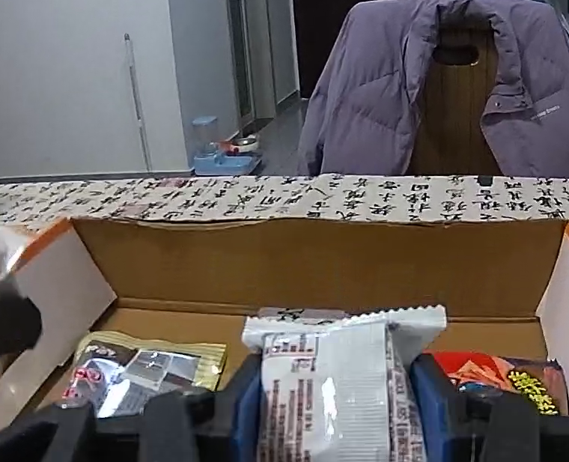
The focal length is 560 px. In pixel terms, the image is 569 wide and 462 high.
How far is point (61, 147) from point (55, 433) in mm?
3235

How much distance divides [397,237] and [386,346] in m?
0.201

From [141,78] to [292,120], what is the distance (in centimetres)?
152.7

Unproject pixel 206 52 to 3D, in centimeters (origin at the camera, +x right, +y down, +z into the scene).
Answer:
(-46.2, -101.8, 307.4)

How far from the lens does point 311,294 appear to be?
13.73 inches

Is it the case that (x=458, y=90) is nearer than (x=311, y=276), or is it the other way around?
(x=311, y=276)

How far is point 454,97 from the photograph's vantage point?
107.5cm

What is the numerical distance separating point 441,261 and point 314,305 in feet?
0.281

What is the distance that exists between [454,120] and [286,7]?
3768mm

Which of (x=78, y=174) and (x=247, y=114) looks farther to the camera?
(x=247, y=114)

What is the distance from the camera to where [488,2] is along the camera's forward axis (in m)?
0.988

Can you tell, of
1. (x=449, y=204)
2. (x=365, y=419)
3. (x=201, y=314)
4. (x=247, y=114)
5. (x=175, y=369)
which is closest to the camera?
(x=365, y=419)

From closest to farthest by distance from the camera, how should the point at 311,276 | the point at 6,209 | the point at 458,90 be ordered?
the point at 311,276, the point at 6,209, the point at 458,90

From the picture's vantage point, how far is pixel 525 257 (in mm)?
303

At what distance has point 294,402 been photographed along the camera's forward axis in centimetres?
11.4

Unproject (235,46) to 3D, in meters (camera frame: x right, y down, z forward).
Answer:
(-0.338, -1.208, 3.530)

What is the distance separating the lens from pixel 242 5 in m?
3.680

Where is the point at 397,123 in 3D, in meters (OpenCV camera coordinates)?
(0.221, -0.213, 1.076)

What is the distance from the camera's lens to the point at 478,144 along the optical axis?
106.1 centimetres

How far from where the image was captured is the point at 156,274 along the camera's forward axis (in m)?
0.372

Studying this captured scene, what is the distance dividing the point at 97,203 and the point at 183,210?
123 millimetres

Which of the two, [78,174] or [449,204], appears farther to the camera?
[78,174]

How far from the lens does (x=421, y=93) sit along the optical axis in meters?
1.064
